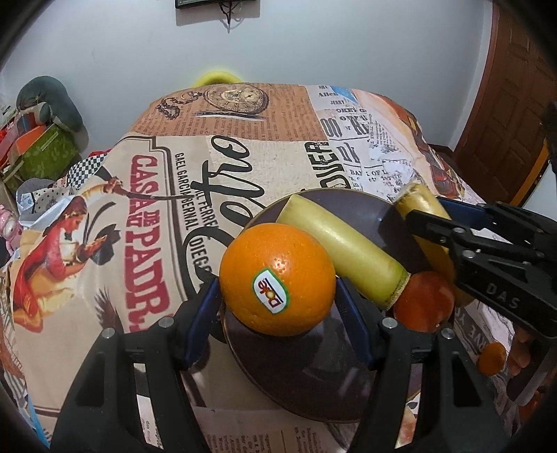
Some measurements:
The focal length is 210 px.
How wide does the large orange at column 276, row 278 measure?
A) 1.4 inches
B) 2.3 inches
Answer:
B) 2.3 inches
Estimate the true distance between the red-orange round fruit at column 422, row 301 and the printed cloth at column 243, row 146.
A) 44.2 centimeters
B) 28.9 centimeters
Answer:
B) 28.9 centimeters
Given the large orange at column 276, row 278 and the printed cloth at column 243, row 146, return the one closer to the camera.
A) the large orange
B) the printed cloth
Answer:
A) the large orange
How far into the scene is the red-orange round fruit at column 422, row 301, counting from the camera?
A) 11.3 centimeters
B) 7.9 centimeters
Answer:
A) 11.3 centimeters
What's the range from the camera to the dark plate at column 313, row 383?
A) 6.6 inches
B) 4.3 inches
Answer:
B) 4.3 inches
